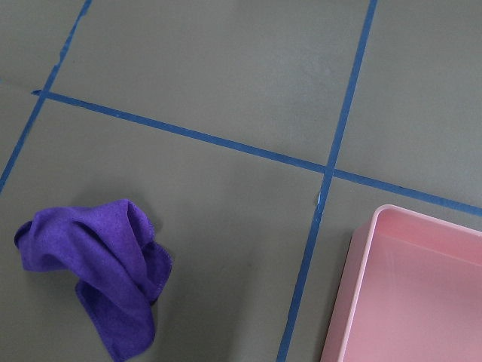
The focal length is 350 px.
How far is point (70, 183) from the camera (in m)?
0.452
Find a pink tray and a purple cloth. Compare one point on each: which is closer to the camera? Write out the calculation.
Pink tray: at (409, 305), depth ≈ 39.3 cm
Purple cloth: at (104, 243), depth ≈ 35.1 cm
Compare the depths: 35.1 < 39.3
Closer: purple cloth
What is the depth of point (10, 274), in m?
0.428
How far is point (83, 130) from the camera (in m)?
0.468
